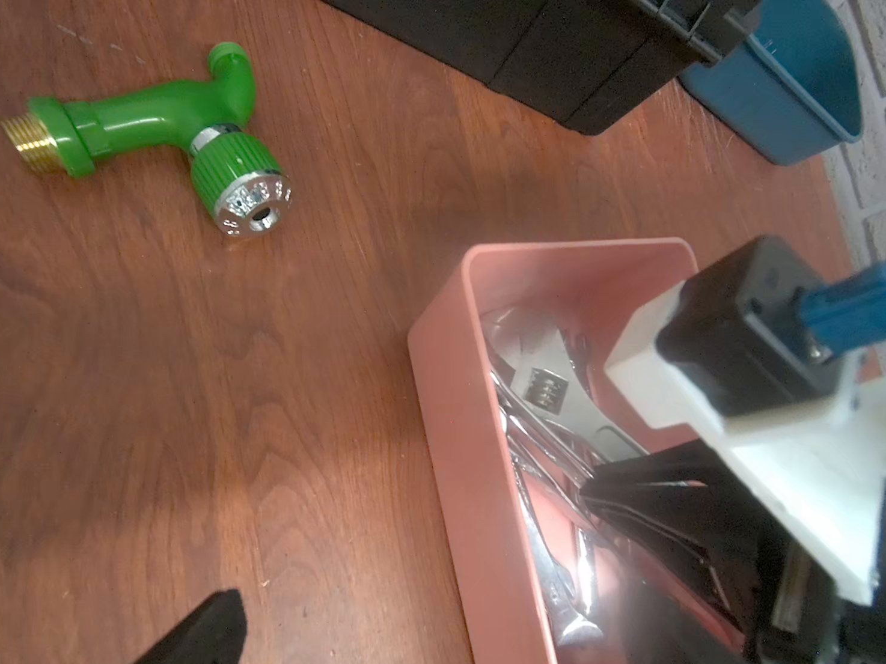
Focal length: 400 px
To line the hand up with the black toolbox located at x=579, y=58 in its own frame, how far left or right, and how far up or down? Move the gripper 9.2 cm right and 13.6 cm up.
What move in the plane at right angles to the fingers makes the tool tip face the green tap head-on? It needs 11.0 cm left and 10.0 cm up.
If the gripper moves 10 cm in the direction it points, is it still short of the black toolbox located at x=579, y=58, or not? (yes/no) yes
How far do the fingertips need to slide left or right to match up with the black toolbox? My estimate is 9.2 cm right.
